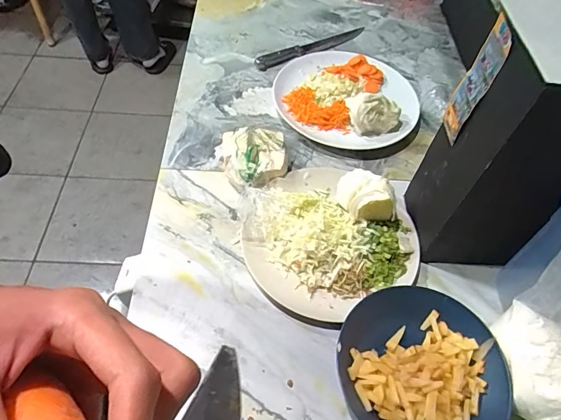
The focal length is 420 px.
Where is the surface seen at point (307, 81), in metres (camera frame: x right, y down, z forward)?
(0.052, -0.248, 0.814)

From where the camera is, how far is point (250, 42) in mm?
902

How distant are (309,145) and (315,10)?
0.447 m

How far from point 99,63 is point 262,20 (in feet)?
4.999

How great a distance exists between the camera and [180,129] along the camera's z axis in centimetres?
75.4

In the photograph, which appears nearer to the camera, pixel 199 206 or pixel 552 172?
pixel 552 172

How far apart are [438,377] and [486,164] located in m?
0.248

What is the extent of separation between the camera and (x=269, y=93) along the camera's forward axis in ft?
2.657

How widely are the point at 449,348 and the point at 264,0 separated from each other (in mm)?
865

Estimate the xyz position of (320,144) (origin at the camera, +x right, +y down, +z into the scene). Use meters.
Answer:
(0.069, -0.113, 0.725)

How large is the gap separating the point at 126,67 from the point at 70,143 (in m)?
0.562

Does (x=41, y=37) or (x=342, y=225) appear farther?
(x=41, y=37)

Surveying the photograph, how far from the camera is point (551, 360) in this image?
0.468m

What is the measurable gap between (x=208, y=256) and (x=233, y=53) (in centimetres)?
48.7

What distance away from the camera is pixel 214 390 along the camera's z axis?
0.108 metres

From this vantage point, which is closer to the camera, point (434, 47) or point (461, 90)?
point (461, 90)

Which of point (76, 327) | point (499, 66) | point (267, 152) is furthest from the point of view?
point (267, 152)

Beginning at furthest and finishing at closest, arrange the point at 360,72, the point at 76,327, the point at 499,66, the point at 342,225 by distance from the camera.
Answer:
1. the point at 360,72
2. the point at 342,225
3. the point at 499,66
4. the point at 76,327

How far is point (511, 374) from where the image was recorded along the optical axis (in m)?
0.478

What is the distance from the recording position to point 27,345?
16.8 centimetres

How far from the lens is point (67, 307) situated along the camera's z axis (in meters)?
0.169

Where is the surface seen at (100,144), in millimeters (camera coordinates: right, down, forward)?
(-838, -305, 1962)

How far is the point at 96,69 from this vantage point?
222.2 cm
